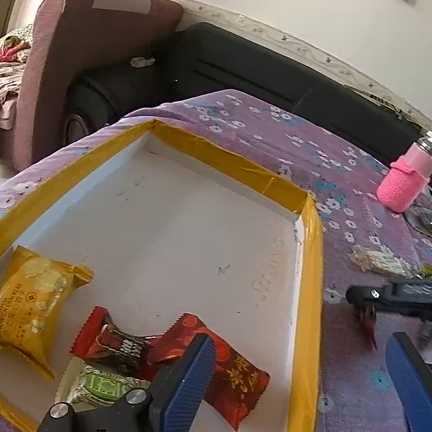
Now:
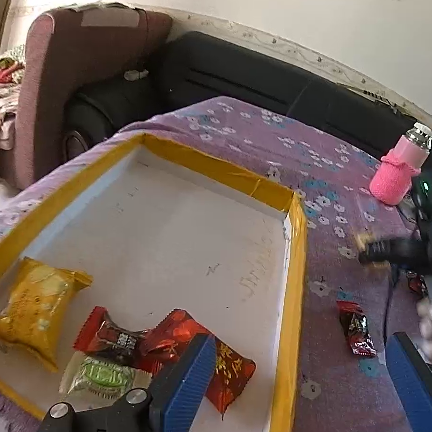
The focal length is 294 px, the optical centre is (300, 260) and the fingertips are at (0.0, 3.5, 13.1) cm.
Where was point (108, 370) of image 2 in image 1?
[111, 381]
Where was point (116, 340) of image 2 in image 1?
[119, 347]
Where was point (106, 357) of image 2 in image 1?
[108, 366]
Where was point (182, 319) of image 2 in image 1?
[194, 326]
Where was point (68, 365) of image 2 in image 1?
[64, 373]
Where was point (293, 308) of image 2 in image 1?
[310, 317]
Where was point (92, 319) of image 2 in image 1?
[92, 321]
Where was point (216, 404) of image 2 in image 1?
[229, 419]
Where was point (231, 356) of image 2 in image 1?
[248, 369]
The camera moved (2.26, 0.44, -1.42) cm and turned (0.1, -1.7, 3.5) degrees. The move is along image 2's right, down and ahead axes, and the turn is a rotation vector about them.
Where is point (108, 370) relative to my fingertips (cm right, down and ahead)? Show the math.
Match in image 1: (111, 381)
Lens distortion: too large to triangulate
Depth ≈ 13.9 cm
Right of the camera ≈ -11.4 cm
Down from the camera ≈ 6.6 cm
From the fingertips = (right, down, depth) − fingertips = (-11.4, 6.6, 13.9) − (0.0, 3.5, 13.1) = (-11.4, 3.1, 0.8) cm
Would closing now pinch that exact spot? no
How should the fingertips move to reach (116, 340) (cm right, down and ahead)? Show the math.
Match in image 1: (119, 347)
Lens distortion: too large to triangulate
Depth ≈ 15.8 cm
Right of the camera ≈ -11.9 cm
Down from the camera ≈ 5.2 cm
From the fingertips = (right, down, depth) − fingertips = (-11.9, 5.2, 15.8) − (0.0, 3.5, 13.1) = (-11.9, 1.7, 2.7) cm
Would closing now pinch that exact spot? no
